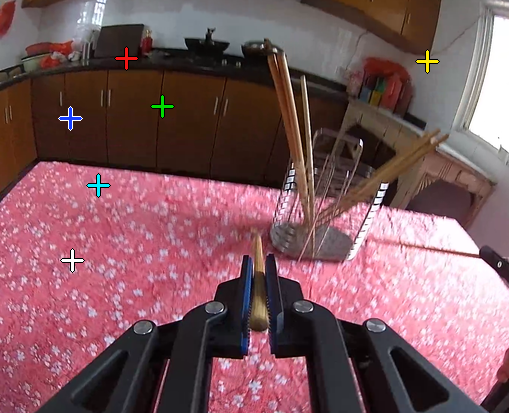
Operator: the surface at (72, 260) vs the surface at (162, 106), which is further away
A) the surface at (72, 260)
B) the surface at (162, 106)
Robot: B
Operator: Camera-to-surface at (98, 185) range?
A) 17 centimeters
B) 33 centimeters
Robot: B
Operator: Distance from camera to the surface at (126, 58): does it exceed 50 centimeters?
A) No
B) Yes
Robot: B
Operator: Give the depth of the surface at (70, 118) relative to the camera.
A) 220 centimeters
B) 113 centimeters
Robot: B
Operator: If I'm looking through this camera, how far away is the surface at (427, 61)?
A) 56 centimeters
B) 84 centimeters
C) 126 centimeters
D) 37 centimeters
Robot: C
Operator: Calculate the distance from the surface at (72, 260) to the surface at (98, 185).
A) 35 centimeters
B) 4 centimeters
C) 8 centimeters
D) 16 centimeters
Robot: D
